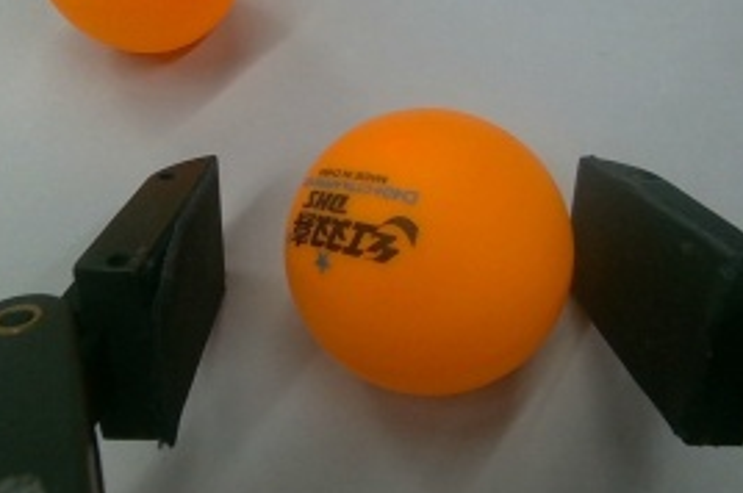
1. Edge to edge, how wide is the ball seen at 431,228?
About 1.3 inches.
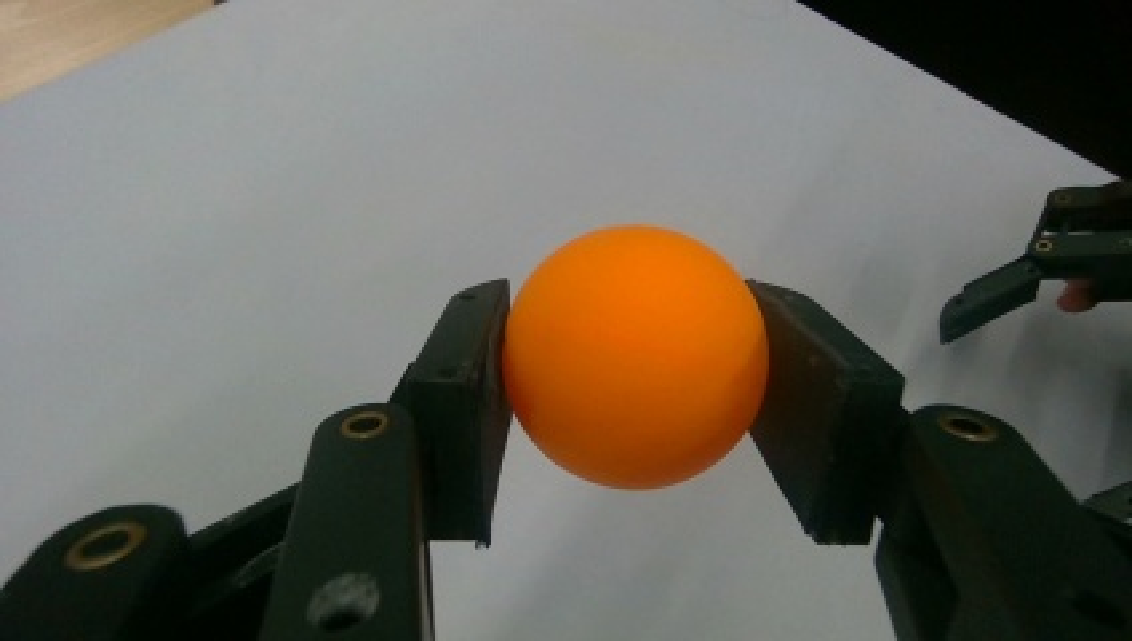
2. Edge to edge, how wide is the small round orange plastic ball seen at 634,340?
About 1.6 inches.
